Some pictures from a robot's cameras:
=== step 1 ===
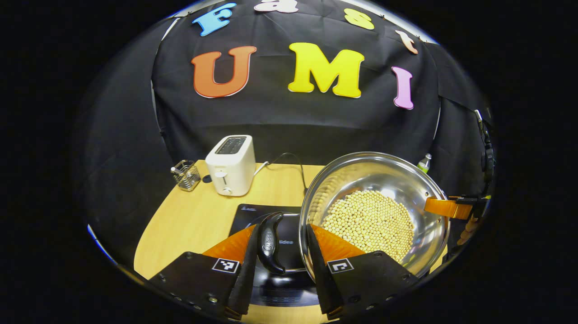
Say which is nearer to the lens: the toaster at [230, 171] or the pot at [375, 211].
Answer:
pot
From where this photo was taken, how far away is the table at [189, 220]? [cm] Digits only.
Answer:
33.4
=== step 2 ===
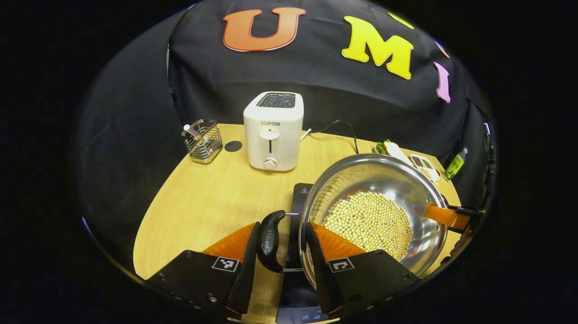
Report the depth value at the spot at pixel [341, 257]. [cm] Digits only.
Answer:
7.2
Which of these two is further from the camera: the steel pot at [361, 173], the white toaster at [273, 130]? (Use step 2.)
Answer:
white toaster
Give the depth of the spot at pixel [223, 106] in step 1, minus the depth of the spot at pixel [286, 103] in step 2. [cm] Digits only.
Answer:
25.1
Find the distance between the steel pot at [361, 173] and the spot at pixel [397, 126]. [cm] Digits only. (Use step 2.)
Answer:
53.8
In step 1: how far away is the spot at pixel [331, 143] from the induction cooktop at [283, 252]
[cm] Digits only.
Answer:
57.4
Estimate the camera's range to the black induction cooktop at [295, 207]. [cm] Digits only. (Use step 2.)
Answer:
22.5
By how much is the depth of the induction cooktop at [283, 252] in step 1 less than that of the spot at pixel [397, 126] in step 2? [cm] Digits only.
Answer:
25.7
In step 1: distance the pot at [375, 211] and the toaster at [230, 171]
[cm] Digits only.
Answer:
36.4
